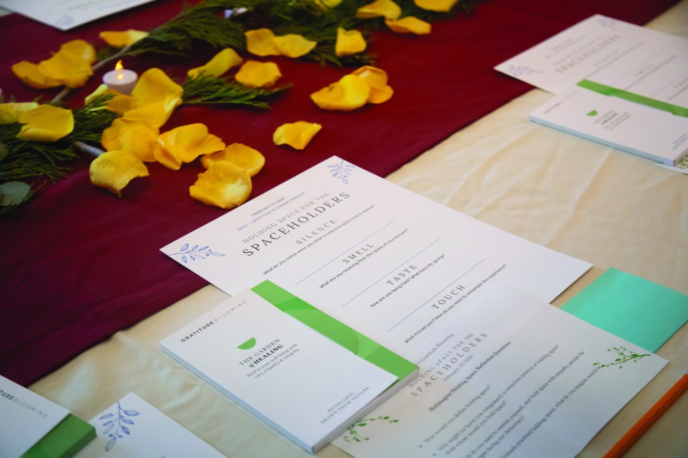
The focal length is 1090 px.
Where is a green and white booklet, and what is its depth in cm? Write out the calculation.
Position in the image: (290, 363)
Endpoints: (179, 330), (392, 394)
Apparent span = sqrt((392 - 179)^2 + (394 - 330)^2) = 222 px
Real span: about 12.5 cm
Distance = focal length * real span / apparent span = 1090 * 12.5 / 222 = 61.4 cm
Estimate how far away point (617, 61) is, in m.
0.958
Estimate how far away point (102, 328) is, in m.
0.643
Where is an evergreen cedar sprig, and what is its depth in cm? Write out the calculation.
Position in the image: (226, 91)
Endpoints: (181, 86), (289, 86)
Apparent span = 289 - 181 = 108 px
Real span: about 8.6 cm
Distance = focal length * real span / apparent span = 1090 * 8.6 / 108 = 86.8 cm
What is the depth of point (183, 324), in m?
0.651
